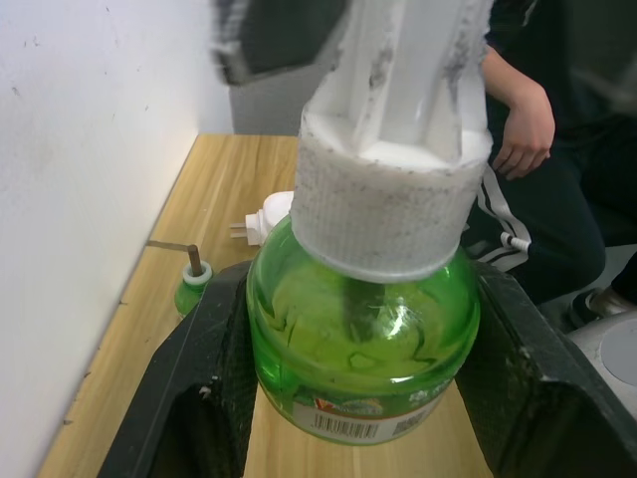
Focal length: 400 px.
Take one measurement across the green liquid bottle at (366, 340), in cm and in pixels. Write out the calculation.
Actual span: about 3.7 cm
Endpoints: (250, 318), (464, 360)
Apparent span = sqrt((464 - 250)^2 + (360 - 318)^2) = 218 px
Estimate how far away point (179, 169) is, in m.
0.47
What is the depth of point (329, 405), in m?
0.07
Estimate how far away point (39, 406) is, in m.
0.24
